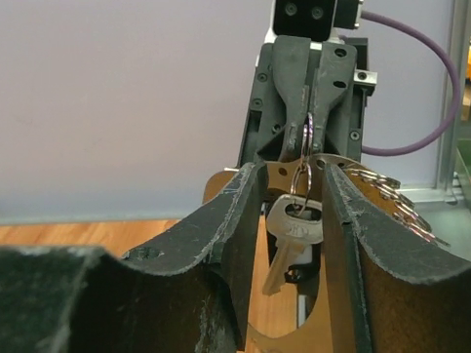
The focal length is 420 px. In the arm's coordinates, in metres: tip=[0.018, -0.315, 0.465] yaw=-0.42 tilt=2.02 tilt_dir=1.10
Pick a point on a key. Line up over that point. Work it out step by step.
Key: at (298, 233)
Going straight down, the gripper lands at: (292, 198)
Offset right in the image ≈ 0.001 m
Offset up in the image ≈ -0.008 m
Image right, in the arm's axes = (cos(yaw), sin(yaw)) = (cos(-0.42), sin(-0.42)) = (0.913, -0.408)
Image up, in the arm's axes = (-sin(yaw), cos(yaw)) = (0.408, 0.913)
Move = offset right × image right + offset up × image up = 0.001 × (0.913, -0.408) + (-0.008) × (0.408, 0.913) = (-0.002, -0.008) m
Goal = tip + move = (0.018, -0.315) + (-0.002, -0.008) = (0.016, -0.323) m
Distance to move = √((-0.002)² + (-0.008)²) = 0.008 m
Already lined up (within 0.02 m)? 0.008 < 0.02, so yes
